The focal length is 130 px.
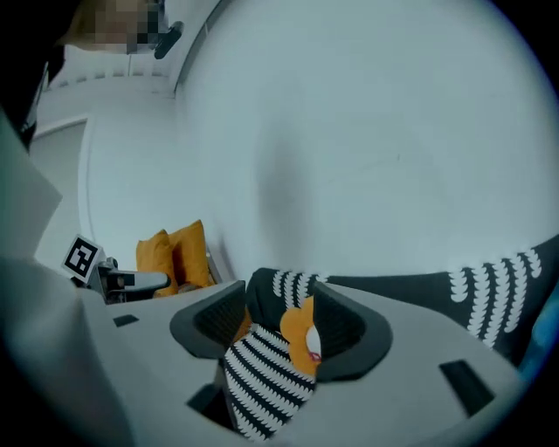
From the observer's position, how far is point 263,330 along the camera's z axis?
0.536 meters

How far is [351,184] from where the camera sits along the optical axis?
0.307 meters

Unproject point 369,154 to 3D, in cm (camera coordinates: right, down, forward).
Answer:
(20.6, -15.7, 25.7)

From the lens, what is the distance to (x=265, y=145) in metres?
0.456

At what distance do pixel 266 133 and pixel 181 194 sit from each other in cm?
100.3

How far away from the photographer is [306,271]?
47.6cm

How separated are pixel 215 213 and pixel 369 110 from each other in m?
1.015

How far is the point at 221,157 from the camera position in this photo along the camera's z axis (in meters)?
0.682

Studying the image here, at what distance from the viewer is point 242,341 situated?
1.596 feet

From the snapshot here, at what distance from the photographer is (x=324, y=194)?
0.362 m

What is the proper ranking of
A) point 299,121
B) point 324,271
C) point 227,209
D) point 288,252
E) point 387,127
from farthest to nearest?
point 227,209, point 288,252, point 324,271, point 299,121, point 387,127

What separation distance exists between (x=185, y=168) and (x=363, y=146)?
1383mm

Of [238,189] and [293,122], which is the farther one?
[238,189]

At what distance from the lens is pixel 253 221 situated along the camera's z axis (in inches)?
24.39

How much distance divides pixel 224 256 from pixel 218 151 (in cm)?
77.3

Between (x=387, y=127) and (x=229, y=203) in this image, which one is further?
(x=229, y=203)

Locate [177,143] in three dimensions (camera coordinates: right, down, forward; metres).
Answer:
(-1.032, -0.769, 1.000)
